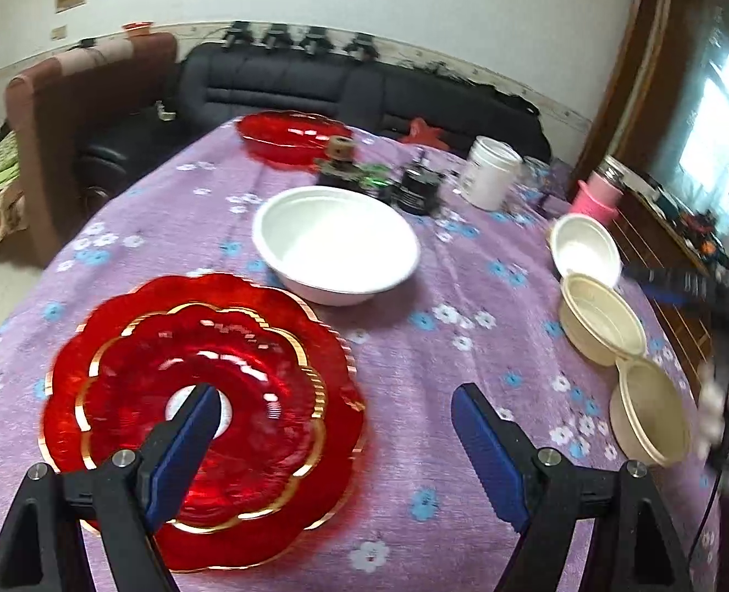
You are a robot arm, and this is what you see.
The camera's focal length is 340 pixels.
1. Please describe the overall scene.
A table draped in a purple cloth with white and blue flowers holds scalloped red dishes with gold trim, a white bowl, and smaller white and beige bowls along the right side. Toward the back of the table are a white lidded container, a pink container and some dark objects. A black sofa stands against a pale wall behind the table, and two dark gripper fingers extend into view from the bottom.
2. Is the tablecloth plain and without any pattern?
No, the tablecloth has a floral pattern.
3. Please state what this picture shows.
The picture shows a table with a flowered purple cloth, set with red dishes, a white bowl and several smaller containers, with gripper fingers in the foreground and a black sofa behind.
4. Which is farther away in this picture, the small white bowl at (x=586, y=252) or the black sofa at (x=339, y=84)?
the black sofa
